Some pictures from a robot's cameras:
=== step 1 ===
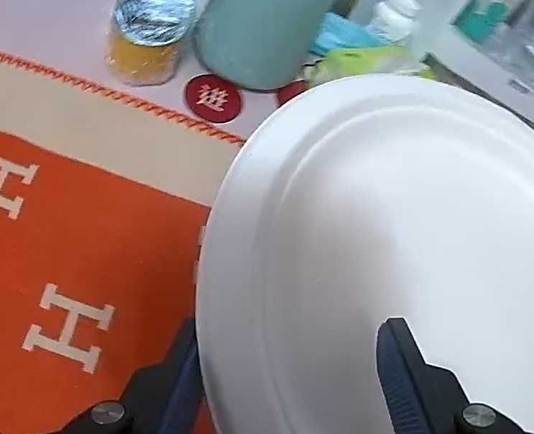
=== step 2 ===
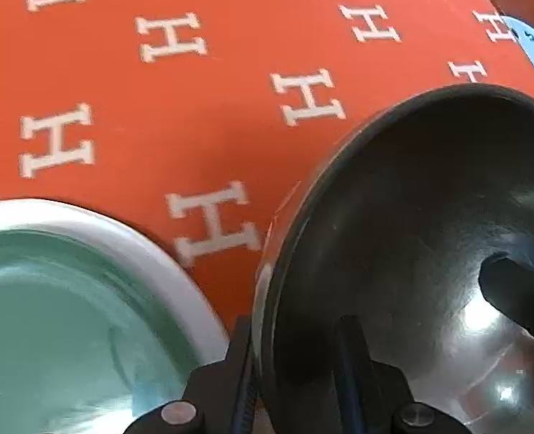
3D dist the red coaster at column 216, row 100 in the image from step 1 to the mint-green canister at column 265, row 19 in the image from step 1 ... 86 millimetres
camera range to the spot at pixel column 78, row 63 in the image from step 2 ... 275 millimetres
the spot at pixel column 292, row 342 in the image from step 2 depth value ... 113 millimetres
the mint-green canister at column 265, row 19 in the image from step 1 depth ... 350 millimetres
